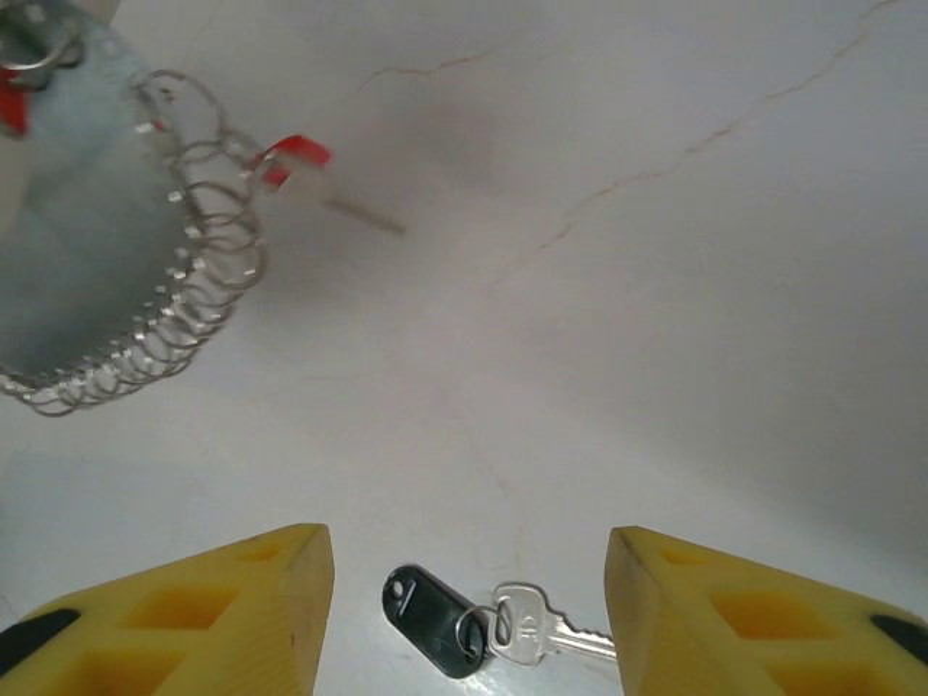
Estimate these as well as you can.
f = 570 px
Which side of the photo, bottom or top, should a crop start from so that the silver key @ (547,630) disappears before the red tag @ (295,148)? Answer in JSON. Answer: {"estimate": "bottom"}
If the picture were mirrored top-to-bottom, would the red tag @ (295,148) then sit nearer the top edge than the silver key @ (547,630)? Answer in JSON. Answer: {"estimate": "no"}
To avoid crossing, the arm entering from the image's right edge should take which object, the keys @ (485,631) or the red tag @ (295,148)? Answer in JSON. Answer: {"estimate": "the keys"}
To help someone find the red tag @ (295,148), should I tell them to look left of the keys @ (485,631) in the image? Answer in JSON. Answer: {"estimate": "yes"}
